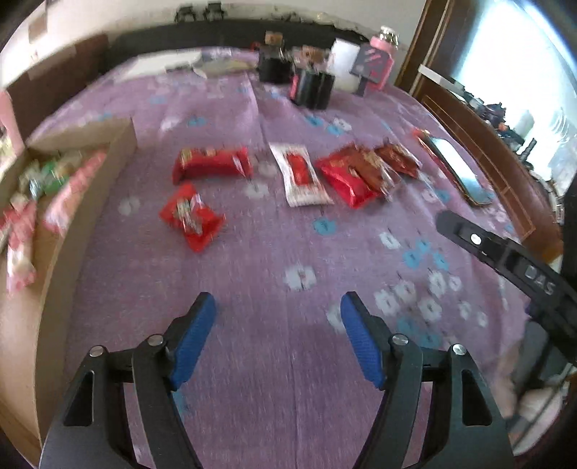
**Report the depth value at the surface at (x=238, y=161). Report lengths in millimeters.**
179mm

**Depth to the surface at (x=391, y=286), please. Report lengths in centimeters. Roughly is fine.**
15cm

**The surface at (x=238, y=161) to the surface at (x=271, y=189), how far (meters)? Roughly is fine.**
0.04m

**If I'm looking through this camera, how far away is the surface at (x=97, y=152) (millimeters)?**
164mm

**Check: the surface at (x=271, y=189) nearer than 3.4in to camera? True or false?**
false

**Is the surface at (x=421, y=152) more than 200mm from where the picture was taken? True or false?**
true

